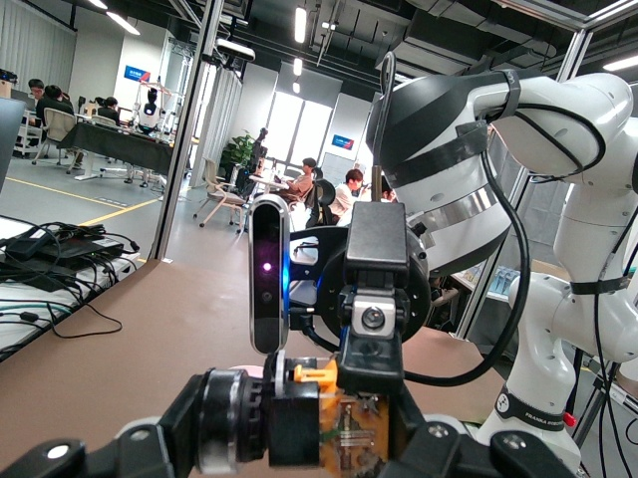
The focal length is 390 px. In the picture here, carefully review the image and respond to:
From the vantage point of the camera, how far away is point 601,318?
0.660 metres

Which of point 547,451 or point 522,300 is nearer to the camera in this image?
point 547,451

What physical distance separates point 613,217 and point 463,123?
15.91 inches

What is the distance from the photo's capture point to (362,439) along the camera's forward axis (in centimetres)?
13.0

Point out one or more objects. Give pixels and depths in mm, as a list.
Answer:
- switch [356, 436]: 130 mm

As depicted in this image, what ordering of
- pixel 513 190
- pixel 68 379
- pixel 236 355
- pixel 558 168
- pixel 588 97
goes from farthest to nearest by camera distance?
pixel 513 190
pixel 236 355
pixel 68 379
pixel 558 168
pixel 588 97

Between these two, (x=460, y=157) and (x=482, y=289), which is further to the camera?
(x=482, y=289)

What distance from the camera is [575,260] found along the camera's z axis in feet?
2.139

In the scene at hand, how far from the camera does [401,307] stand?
0.157m

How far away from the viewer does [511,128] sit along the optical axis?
0.474 meters

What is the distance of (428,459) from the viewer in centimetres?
9.6

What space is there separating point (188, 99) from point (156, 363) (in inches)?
34.43

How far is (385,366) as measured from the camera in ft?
0.437

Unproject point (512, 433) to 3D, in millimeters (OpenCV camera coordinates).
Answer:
(53, 53, 106)

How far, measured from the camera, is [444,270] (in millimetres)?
364

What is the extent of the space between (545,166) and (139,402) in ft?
2.444

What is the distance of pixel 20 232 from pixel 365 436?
4.436 feet

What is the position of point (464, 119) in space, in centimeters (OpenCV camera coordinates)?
(13.3, -11.6, 36.1)
